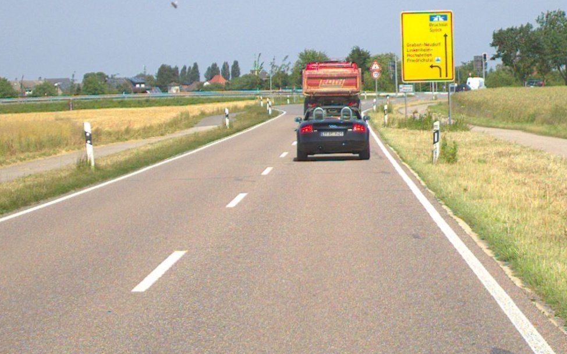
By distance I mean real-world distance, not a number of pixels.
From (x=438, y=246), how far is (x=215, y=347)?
8007 mm

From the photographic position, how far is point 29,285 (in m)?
16.5

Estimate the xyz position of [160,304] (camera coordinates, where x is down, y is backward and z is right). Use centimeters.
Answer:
(92, -1465, -90)

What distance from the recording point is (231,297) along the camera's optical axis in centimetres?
1500

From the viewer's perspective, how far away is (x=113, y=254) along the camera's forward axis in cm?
1926

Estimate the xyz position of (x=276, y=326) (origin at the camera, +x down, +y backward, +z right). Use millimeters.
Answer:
(980, -13180, -49)

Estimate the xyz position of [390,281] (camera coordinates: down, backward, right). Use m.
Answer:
(0.85, -16.26, 0.87)

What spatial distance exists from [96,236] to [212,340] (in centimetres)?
997

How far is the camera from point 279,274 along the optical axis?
1693cm

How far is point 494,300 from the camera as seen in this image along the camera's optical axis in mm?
14771

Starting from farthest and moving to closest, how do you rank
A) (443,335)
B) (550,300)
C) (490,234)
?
(490,234) → (550,300) → (443,335)

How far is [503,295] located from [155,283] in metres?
2.91

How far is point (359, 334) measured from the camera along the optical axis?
12837 millimetres

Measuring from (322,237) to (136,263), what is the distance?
11.2 feet

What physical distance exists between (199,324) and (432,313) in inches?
67.8

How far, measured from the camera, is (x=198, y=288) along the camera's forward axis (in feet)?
51.6

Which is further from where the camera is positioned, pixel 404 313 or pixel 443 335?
pixel 404 313

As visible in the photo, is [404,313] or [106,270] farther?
[106,270]

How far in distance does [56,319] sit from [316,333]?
2.01m

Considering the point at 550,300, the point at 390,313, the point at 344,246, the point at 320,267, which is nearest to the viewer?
the point at 390,313

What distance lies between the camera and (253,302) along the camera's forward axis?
1472 cm

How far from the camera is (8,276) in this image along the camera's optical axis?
57.0ft
